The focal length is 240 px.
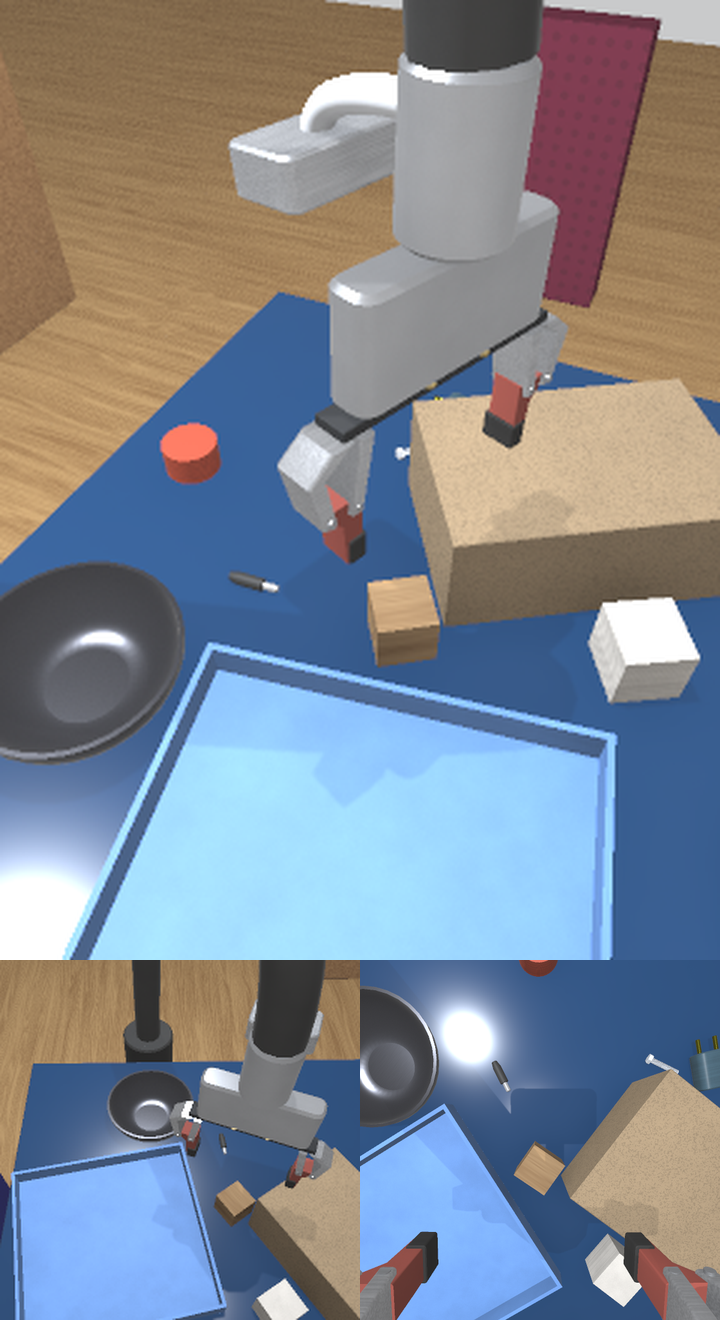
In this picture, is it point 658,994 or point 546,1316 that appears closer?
point 658,994

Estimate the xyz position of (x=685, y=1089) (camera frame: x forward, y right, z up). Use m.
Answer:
(0.201, 0.121, 0.043)

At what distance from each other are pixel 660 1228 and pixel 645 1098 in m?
0.116

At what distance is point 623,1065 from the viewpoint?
0.922 feet

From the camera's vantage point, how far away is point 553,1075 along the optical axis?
28.1 cm

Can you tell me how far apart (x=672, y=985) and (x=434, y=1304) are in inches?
18.75

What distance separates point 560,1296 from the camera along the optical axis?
12.18 inches

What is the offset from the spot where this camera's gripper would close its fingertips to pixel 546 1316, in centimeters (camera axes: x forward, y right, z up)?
(17.6, 1.2, -16.7)

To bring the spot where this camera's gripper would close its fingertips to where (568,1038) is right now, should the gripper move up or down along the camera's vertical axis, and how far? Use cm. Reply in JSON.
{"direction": "up", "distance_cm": 17.7}

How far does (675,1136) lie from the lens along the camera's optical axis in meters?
0.205

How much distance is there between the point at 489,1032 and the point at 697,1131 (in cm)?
23.5

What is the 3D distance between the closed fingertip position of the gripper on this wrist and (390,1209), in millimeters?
236

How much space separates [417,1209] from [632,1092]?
0.928ft

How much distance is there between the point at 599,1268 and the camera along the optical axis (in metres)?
0.268

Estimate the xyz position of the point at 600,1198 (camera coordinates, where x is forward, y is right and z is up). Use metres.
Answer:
(0.210, 0.053, -0.051)

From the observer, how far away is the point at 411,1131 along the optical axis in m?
0.270

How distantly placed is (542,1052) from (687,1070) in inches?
6.73

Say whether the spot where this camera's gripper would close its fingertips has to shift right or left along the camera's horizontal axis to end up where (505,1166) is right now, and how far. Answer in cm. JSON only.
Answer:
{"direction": "left", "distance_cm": 3.7}

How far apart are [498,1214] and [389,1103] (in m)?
0.180

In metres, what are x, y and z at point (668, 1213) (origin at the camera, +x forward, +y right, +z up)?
(0.212, 0.113, -0.065)

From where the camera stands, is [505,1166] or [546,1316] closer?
[505,1166]

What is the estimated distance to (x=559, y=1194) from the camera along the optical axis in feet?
0.970

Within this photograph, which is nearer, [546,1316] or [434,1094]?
[434,1094]

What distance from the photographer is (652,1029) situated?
0.277 m

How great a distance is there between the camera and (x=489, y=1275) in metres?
0.302
